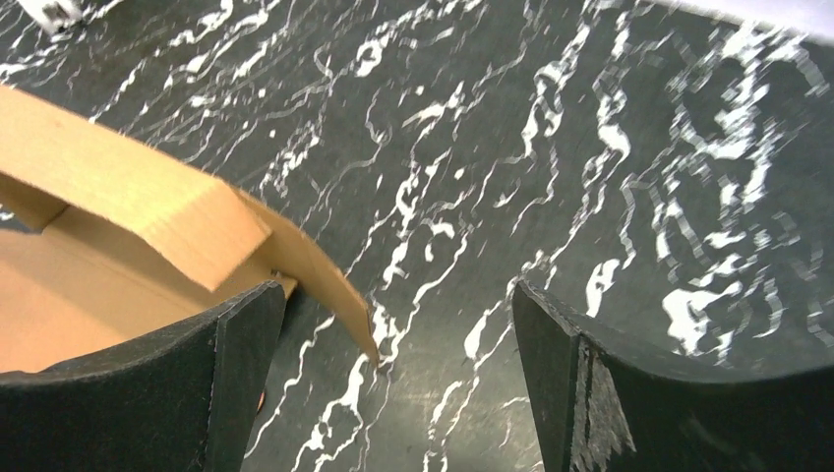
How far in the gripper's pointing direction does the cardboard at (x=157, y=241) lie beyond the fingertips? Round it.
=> About 4 cm.
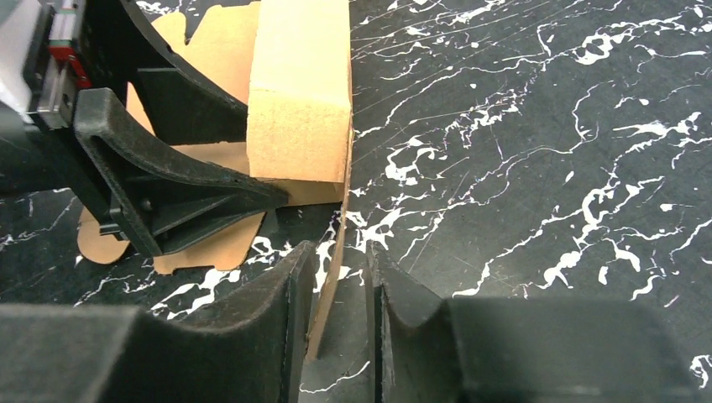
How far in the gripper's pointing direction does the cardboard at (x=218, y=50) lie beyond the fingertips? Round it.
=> About 24 cm.
